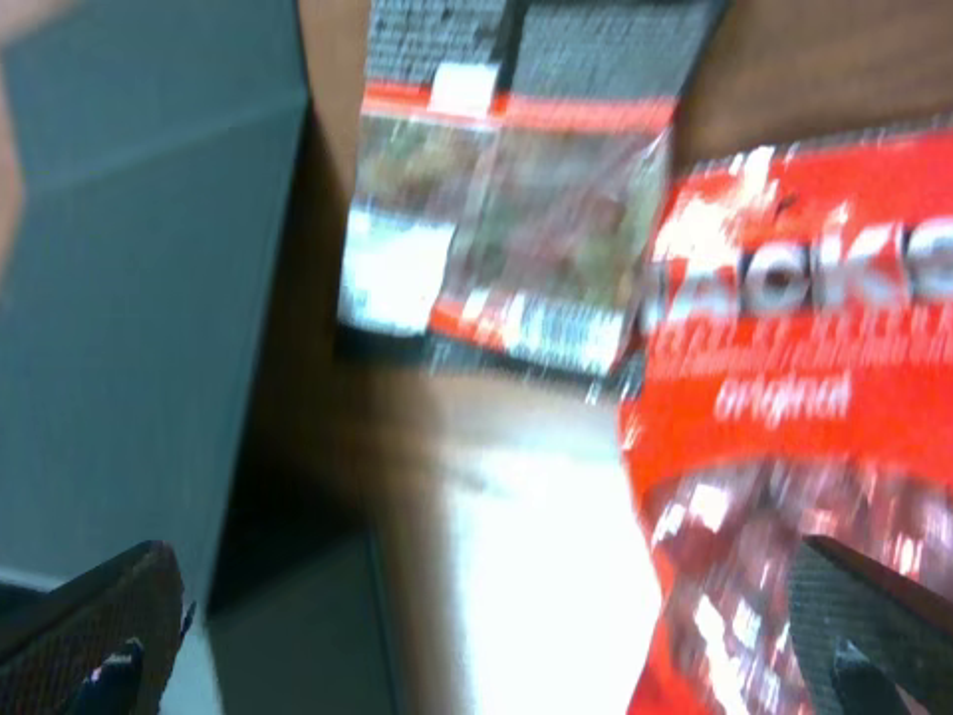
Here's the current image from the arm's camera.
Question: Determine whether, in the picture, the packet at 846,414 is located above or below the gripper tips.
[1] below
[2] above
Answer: 2

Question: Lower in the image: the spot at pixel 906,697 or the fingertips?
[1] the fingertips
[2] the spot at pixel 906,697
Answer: 2

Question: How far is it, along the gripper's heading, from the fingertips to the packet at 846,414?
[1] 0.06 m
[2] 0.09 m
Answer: 1

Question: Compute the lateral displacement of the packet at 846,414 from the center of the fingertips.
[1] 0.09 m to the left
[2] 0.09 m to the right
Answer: 2

